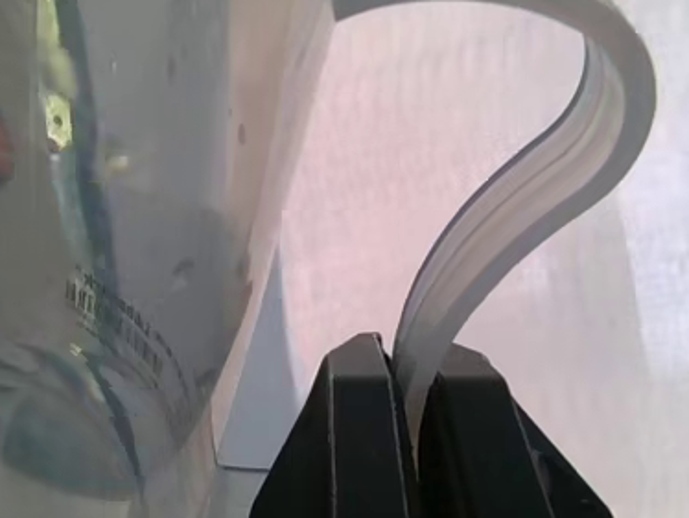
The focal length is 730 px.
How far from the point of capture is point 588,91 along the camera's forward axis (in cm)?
7.9

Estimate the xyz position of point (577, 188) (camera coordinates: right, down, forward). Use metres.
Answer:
(0.024, -0.007, 0.078)

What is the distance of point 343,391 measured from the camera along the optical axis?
76mm

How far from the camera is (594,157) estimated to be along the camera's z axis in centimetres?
7.7

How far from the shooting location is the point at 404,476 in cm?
7.0

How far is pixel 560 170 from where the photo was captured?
0.078 meters

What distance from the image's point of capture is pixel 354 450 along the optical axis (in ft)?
0.227

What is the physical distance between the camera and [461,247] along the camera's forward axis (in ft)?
0.261

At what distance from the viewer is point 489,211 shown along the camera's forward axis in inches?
3.18

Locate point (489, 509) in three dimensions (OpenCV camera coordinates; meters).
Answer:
(0.013, 0.022, 0.065)

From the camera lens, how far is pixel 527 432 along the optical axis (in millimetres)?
71
